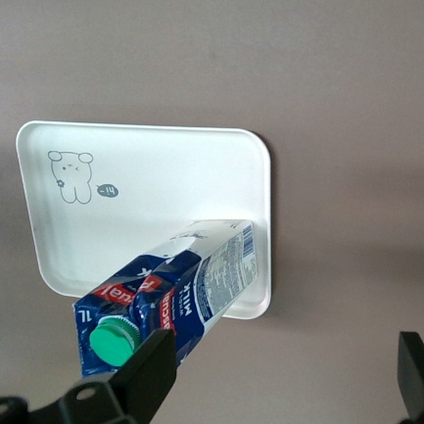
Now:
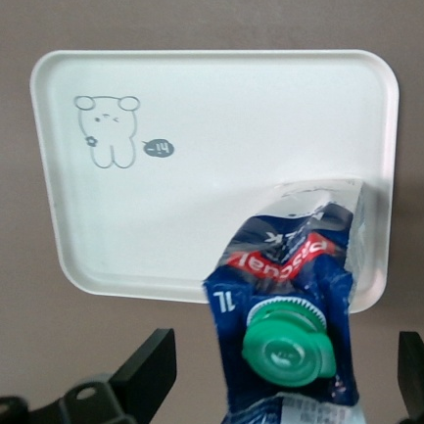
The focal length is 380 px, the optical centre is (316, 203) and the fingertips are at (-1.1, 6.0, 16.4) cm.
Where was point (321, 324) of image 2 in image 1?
[134, 332]
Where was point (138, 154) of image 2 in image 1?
[93, 194]
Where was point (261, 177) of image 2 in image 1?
[180, 215]
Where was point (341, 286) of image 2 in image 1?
[144, 311]
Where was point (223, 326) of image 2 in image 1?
[82, 330]
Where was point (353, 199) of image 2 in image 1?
[214, 243]
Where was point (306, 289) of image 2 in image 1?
[128, 311]
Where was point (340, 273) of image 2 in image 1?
[144, 303]
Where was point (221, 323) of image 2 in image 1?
[81, 328]
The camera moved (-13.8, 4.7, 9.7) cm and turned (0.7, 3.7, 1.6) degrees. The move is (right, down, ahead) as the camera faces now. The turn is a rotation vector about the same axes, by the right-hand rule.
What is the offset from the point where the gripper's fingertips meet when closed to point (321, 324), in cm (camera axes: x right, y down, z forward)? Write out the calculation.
Same point in image 1: (134, 332)
Lens distortion: small
Corrected for the turn = (134, 332) rotated by (-0.7, -3.7, -1.6) degrees = (106, 347)
Disparity in x = 106 - 321 = -215 px
Pixels from centre = 106 - 316 = -210 px
Depth = (focal length · move right - pixels from centre · move ahead) / disparity = (380 · (-13.8) - (-210) · 9.7) / (-215) = (-5244 - (-2037)) / (-215) = -3207 / (-215) = 14.9 cm
Right of the camera = (x - centre x) · depth / focal length = (321 - 316) · 14.9 / 380 = 0.2 cm
Down from the camera = (y - centre y) · depth / focal length = (324 - 203) · 14.9 / 380 = 4.7 cm
Offset = (right, down, depth) - fingertips = (0.2, 4.7, 14.9) - (-1.1, 6.0, 16.4) = (1.3, -1.3, -1.5) cm
Between the fingers? maybe
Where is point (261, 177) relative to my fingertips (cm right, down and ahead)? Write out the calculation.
Same point in image 1: (180, 215)
Lens distortion: small
Corrected for the turn = (180, 215) rotated by (-0.7, -3.7, -1.6) degrees = (152, 224)
Disparity in x = 152 - 261 = -109 px
Pixels from centre = 152 - 316 = -164 px
Depth = (focal length · move right - pixels from centre · move ahead) / disparity = (380 · (-13.8) - (-164) · 9.7) / (-109) = (-5244 - (-1590.8)) / (-109) = -3653.2 / (-109) = 33.5 cm
Right of the camera = (x - centre x) · depth / focal length = (261 - 316) · 33.5 / 380 = -4.8 cm
Down from the camera = (y - centre y) · depth / focal length = (177 - 203) · 33.5 / 380 = -2.3 cm
Offset = (right, down, depth) - fingertips = (-4.8, -2.3, 33.5) - (-1.1, 6.0, 16.4) = (-3.7, -8.3, 17.1) cm
Between the fingers? no
